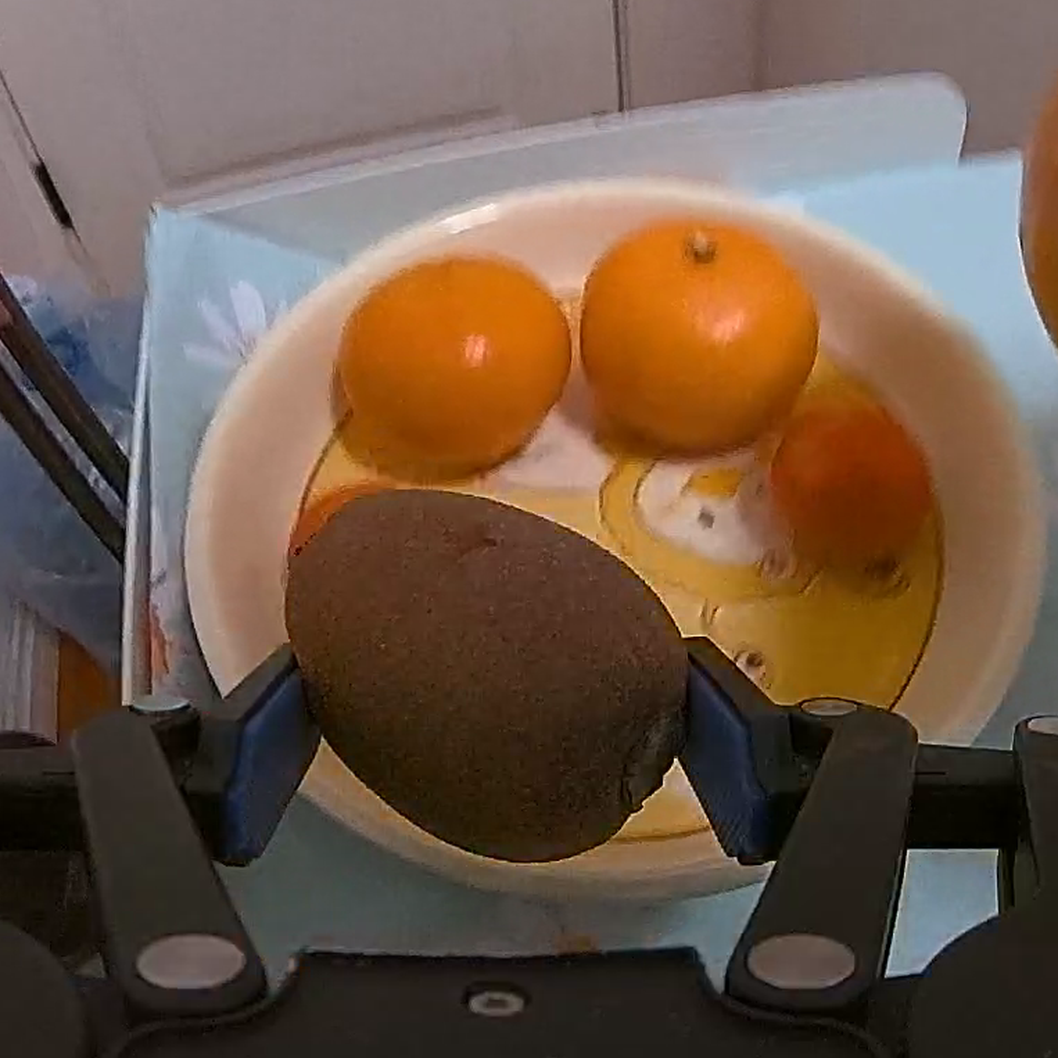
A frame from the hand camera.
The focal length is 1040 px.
### The white bowl and the brown kiwi: which one is nearer to the camera?
the brown kiwi

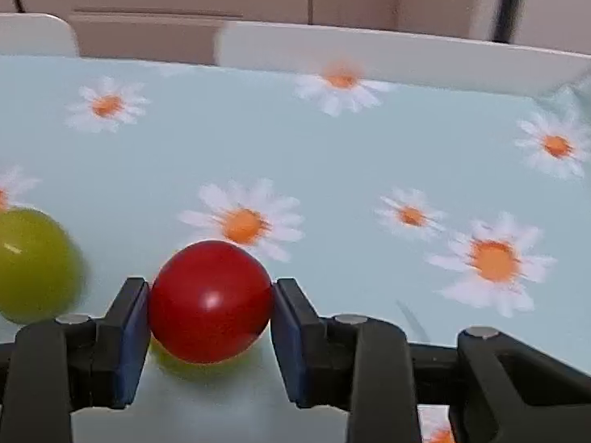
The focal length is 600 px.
### The light blue daisy-print cloth and the rounder red fruit at (213, 296): which one is nearer to the camera?
the rounder red fruit

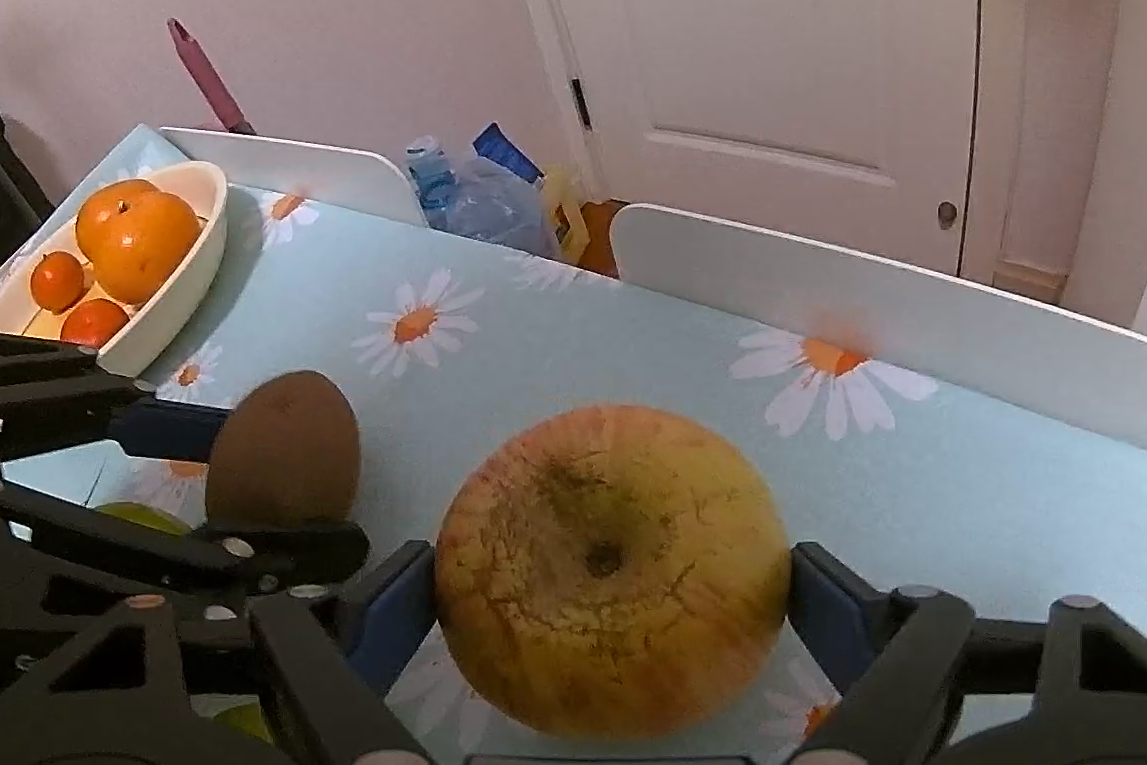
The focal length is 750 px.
### The light blue daisy cloth and the small red tomato at (60, 278): which one is nearer to the camera?
the light blue daisy cloth

